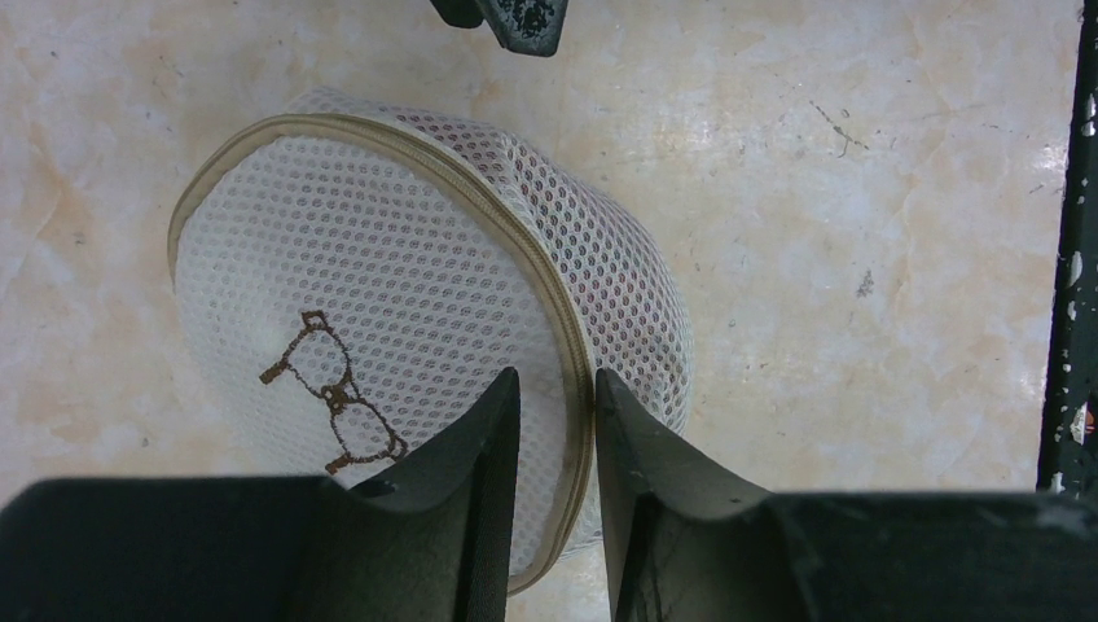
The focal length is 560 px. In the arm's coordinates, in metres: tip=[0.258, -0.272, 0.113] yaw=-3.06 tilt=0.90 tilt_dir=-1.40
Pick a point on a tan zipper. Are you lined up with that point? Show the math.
Tan zipper: at (372, 135)
Spot straight below the gripper: (558, 383)
Gap right in the picture ≈ -0.050 m
Gap up in the picture ≈ 0.065 m
Picture right, in the arm's axes = (cos(yaw), sin(yaw)) = (cos(-3.06), sin(-3.06)) = (-0.997, -0.082)
Picture up, in the arm's axes = (-sin(yaw), cos(yaw)) = (0.082, -0.997)
Move = gap right · picture right + gap up · picture up = -0.050 · (-0.997, -0.082) + 0.065 · (0.082, -0.997) = (0.055, -0.061) m
New position = tip + move = (0.258, -0.272) + (0.055, -0.061) = (0.313, -0.333) m
Distance to move = √(0.055² + (-0.061)²) = 0.082 m
Lined up (within 0.02 m)? 0.082 ≥ 0.02, so no
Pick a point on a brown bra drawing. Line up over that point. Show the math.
Brown bra drawing: at (356, 420)
Spot straight below the gripper: (558, 383)
Gap right in the picture ≈ -0.065 m
Gap up in the picture ≈ -0.015 m
Picture right, in the arm's axes = (cos(yaw), sin(yaw)) = (cos(-3.06), sin(-3.06)) = (-0.997, -0.082)
Picture up, in the arm's axes = (-sin(yaw), cos(yaw)) = (0.082, -0.997)
Move = gap right · picture right + gap up · picture up = -0.065 · (-0.997, -0.082) + (-0.015) · (0.082, -0.997) = (0.064, 0.020) m
New position = tip + move = (0.258, -0.272) + (0.064, 0.020) = (0.322, -0.252) m
Distance to move = √(0.064² + 0.020²) = 0.067 m
Lined up to begin with (within 0.02 m)? 0.067 ≥ 0.02, so no
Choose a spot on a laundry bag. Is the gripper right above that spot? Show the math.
Laundry bag: at (398, 259)
Spot straight below the gripper: (558, 383)
Gap right in the picture ≈ -0.045 m
Gap up in the picture ≈ 0.033 m
Picture right, in the arm's axes = (cos(yaw), sin(yaw)) = (cos(-3.06), sin(-3.06)) = (-0.997, -0.082)
Picture up, in the arm's axes = (-sin(yaw), cos(yaw)) = (0.082, -0.997)
Move = gap right · picture right + gap up · picture up = -0.045 · (-0.997, -0.082) + 0.033 · (0.082, -0.997) = (0.048, -0.029) m
New position = tip + move = (0.258, -0.272) + (0.048, -0.029) = (0.306, -0.301) m
Distance to move = √(0.048² + (-0.029)²) = 0.056 m
Lined up (within 0.02 m)? 0.056 ≥ 0.02, so no
